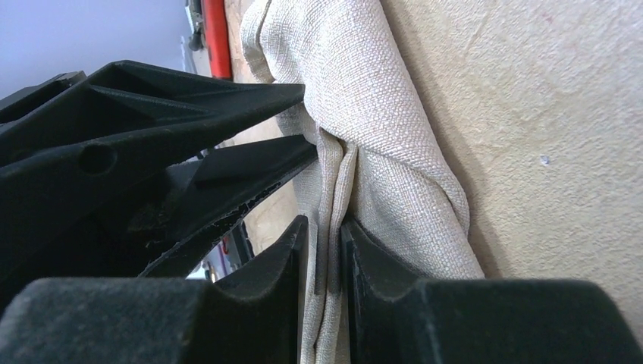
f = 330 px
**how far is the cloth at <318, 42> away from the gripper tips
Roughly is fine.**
Roughly 7 centimetres

